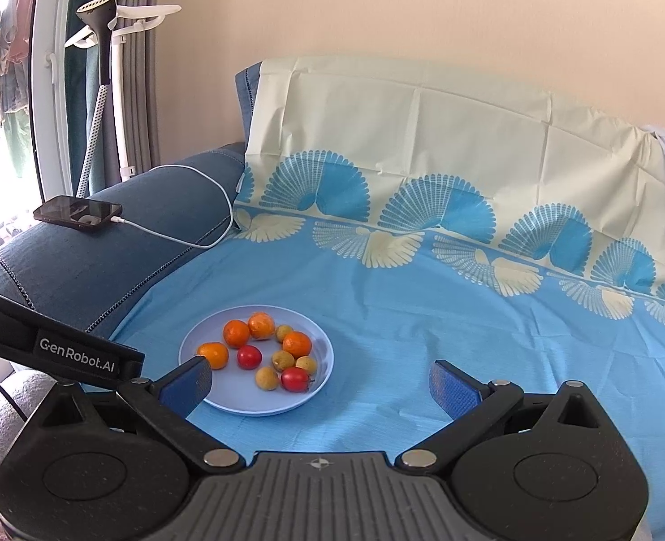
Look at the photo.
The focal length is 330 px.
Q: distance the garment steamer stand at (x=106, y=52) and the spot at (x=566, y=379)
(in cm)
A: 123.0 centimeters
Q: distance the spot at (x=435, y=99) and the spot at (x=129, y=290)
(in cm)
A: 72.6 centimeters
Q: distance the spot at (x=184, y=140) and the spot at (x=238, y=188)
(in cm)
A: 47.0 centimeters
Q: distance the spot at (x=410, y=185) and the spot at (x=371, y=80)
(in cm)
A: 26.3 centimeters
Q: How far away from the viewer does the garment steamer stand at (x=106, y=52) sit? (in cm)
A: 59.7 centimeters
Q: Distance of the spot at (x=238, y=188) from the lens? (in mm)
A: 777 millimeters
